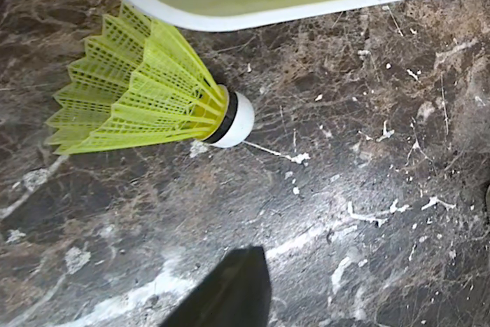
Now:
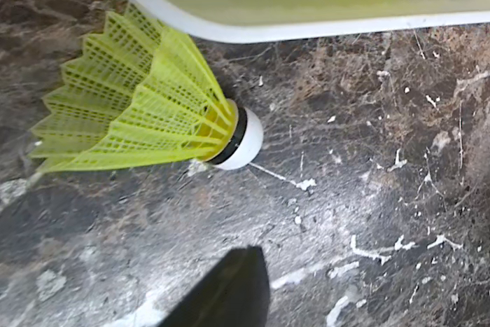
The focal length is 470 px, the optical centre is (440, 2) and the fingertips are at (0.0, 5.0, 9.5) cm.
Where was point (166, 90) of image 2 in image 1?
[159, 76]
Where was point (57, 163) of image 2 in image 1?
[70, 146]
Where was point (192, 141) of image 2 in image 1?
[188, 121]
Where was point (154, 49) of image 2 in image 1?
[145, 42]
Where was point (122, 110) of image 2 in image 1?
[122, 95]
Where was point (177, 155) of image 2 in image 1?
[176, 135]
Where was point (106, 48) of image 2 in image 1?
[106, 48]
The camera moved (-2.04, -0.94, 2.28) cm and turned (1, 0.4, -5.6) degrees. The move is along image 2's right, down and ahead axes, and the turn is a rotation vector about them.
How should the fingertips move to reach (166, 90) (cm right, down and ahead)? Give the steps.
In image 1: (159, 76)
Lens distortion: small
Without the rotation = (159, 76) rotated by (-1, -0.4, 5.6) degrees = (148, 57)
Parallax in y = 57 - 90 = -33 px
Pixels from centre = 57 - 2 = 55 px
Depth = (focal length * move down - pixels from centre * move ahead) / parallax = (470 * (-0.94) - 55 * 2.28) / (-33) = (-441.8 - 125.4) / (-33) = -567.2 / (-33) = 17.2 cm
Right of the camera ≈ -10.0 cm
Down from the camera ≈ 3.0 cm
Offset = (right, down, depth) - fingertips = (-10.0, 3.0, 17.2) - (0.0, 5.0, 9.5) = (-10.0, -2.0, 7.7) cm
If I closed now, would that point be between the fingertips? no
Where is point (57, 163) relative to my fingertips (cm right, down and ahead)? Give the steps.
In image 1: (70, 146)
Lens distortion: small
Without the rotation = (70, 146) rotated by (-1, -0.4, 5.6) degrees = (50, 118)
Parallax in y = 118 - 163 = -45 px
Pixels from centre = 118 - 2 = 116 px
Depth = (focal length * move down - pixels from centre * move ahead) / parallax = (470 * (-0.94) - 116 * 2.28) / (-45) = (-441.8 - 264.48) / (-45) = -706.28 / (-45) = 15.7 cm
Right of the camera ≈ -12.8 cm
Down from the camera ≈ 5.0 cm
Offset = (right, down, depth) - fingertips = (-12.8, 5.0, 15.7) - (0.0, 5.0, 9.5) = (-12.8, 0.0, 6.2) cm
If I closed now, would that point be between the fingertips? no
